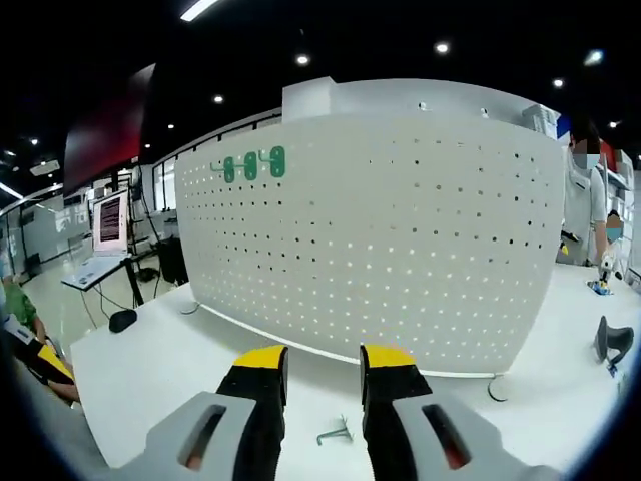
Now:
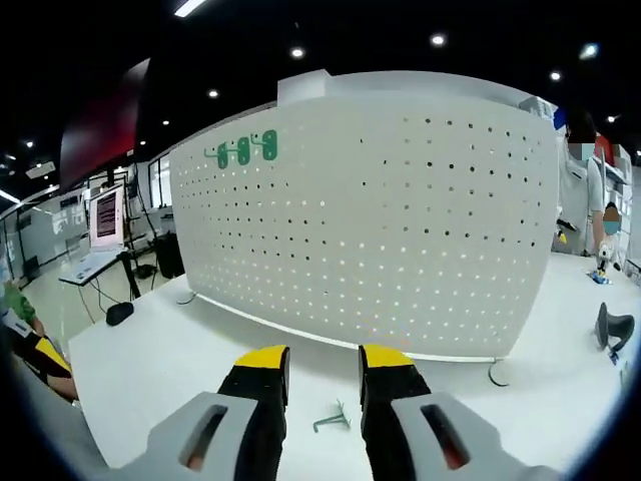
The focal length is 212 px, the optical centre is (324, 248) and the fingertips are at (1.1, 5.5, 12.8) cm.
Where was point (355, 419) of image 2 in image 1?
[357, 432]
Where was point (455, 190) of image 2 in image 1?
[462, 213]
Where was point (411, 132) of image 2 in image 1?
[418, 153]
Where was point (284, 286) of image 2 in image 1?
[290, 302]
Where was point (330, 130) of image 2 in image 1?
[338, 150]
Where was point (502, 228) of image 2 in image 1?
[507, 251]
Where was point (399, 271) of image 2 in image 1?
[404, 291]
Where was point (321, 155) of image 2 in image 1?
[329, 175]
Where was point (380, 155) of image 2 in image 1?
[387, 178]
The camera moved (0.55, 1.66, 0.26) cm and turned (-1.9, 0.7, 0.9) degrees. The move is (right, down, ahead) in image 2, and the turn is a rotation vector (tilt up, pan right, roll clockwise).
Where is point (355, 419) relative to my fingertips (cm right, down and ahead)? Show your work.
Same point in image 1: (357, 432)
Lens distortion: too large to triangulate
Estimated depth ≈ 19.2 cm
Right of the camera ≈ 3.7 cm
Down from the camera ≈ 20.7 cm
Offset = (right, down, depth) − fingertips = (3.7, 20.7, 19.2) − (1.1, 5.5, 12.8) = (2.6, 15.2, 6.4) cm
If I closed now, would that point be between the fingertips? no
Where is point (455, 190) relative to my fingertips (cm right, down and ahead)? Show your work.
Same point in image 1: (462, 213)
Lens distortion: too large to triangulate
Estimated depth ≈ 19.6 cm
Right of the camera ≈ 14.5 cm
Down from the camera ≈ -6.3 cm
Offset = (right, down, depth) − fingertips = (14.5, -6.3, 19.6) − (1.1, 5.5, 12.8) = (13.4, -11.8, 6.8) cm
If I closed now, would that point be between the fingertips? no
